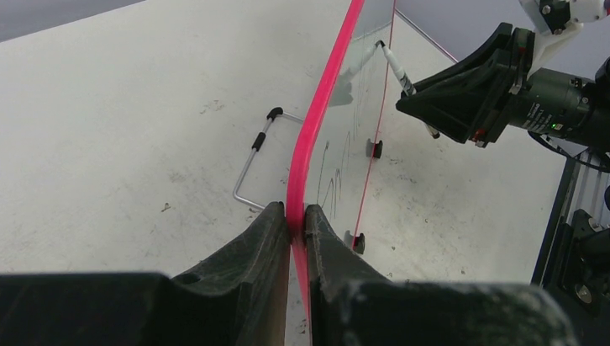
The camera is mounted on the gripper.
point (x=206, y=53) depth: 53 cm
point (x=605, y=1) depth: 24 cm
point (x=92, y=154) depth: 39 cm
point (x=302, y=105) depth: 54 cm
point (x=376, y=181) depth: 52 cm
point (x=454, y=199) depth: 56 cm
